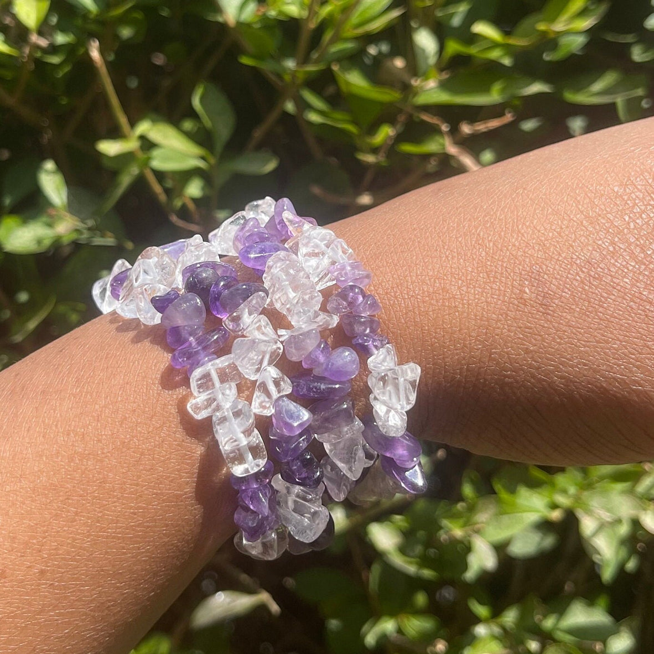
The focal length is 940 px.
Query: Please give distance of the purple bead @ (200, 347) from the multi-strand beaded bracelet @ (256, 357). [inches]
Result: It's about 0.5 inches.
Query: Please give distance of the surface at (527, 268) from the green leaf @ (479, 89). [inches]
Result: It's about 2.6 inches.
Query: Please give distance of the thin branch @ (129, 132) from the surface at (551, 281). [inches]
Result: It's about 4.7 inches.
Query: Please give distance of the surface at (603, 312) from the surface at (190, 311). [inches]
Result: It's about 3.5 inches.
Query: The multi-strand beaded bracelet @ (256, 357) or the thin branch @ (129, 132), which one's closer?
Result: Pretty sure it's the multi-strand beaded bracelet.
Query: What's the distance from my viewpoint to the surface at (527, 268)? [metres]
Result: 0.210 metres or so.
